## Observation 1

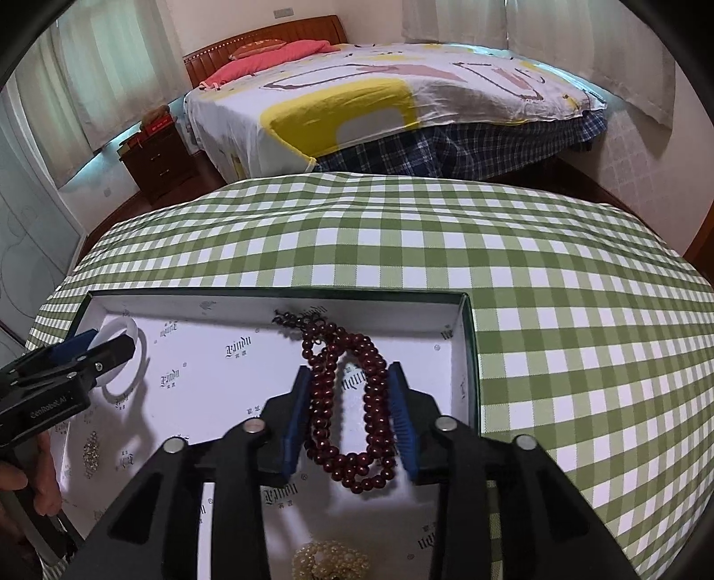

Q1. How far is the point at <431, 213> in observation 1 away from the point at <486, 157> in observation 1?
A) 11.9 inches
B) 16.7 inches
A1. B)

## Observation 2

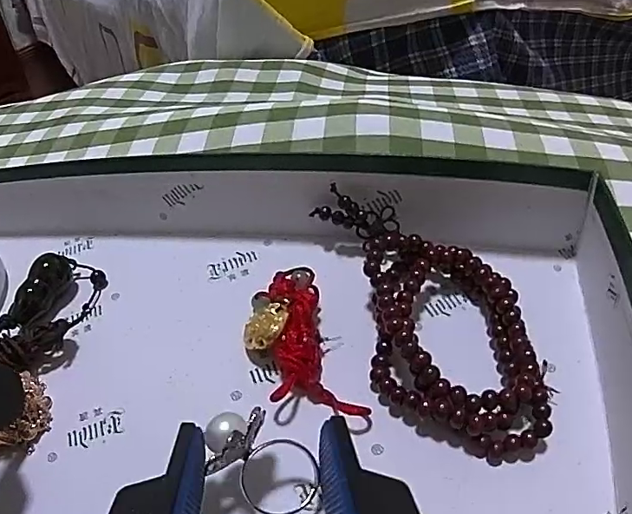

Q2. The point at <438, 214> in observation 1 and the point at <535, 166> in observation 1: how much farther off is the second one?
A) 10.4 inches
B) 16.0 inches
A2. B)

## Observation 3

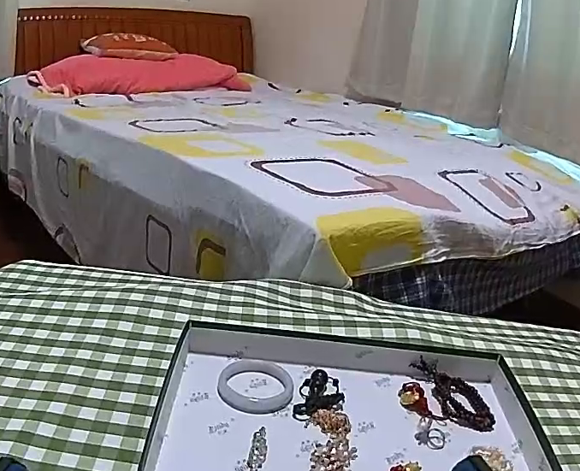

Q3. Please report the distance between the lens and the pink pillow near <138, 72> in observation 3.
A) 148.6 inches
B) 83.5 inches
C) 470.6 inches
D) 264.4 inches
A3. B)

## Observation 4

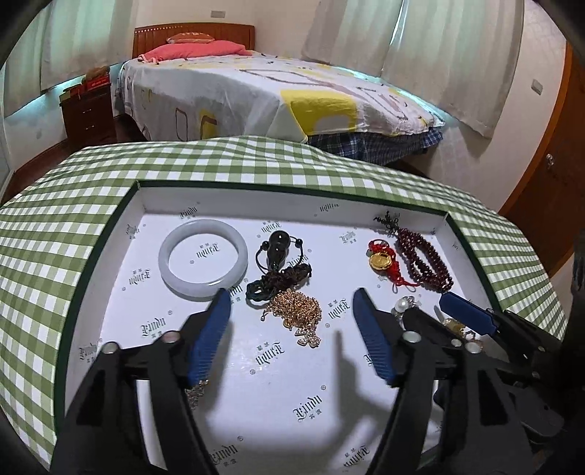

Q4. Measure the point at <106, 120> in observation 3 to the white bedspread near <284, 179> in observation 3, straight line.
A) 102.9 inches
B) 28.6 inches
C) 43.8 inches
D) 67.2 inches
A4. B)

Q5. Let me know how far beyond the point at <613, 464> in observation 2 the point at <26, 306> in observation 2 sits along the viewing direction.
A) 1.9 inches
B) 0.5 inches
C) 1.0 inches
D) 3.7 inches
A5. A)

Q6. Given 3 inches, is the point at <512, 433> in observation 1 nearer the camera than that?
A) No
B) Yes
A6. A)

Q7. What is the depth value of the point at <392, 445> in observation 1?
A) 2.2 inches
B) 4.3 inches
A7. B)

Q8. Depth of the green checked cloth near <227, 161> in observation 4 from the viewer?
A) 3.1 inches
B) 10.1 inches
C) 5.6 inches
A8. B)

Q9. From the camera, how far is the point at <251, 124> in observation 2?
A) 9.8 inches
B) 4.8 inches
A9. A)

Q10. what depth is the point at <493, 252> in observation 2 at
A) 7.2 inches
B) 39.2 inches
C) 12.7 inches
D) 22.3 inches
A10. A)

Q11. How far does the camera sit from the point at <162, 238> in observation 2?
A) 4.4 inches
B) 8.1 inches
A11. B)

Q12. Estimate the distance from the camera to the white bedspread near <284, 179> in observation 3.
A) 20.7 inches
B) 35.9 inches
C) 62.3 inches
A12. B)

